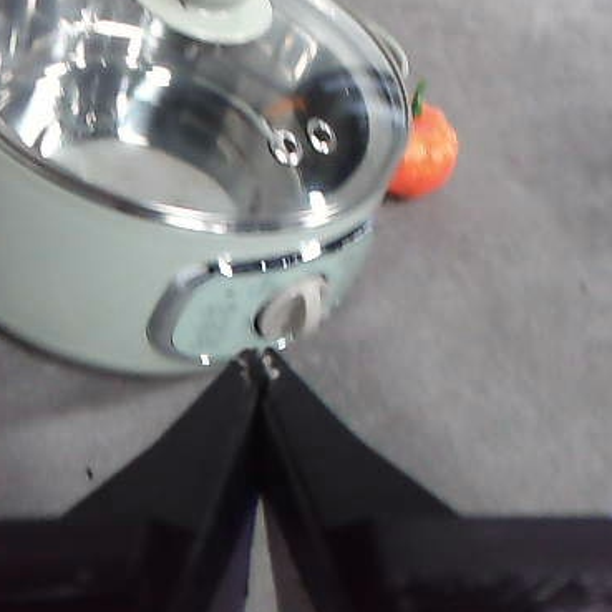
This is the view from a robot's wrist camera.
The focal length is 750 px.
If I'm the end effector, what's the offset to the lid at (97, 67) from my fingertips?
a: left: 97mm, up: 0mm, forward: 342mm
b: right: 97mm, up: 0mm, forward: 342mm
a
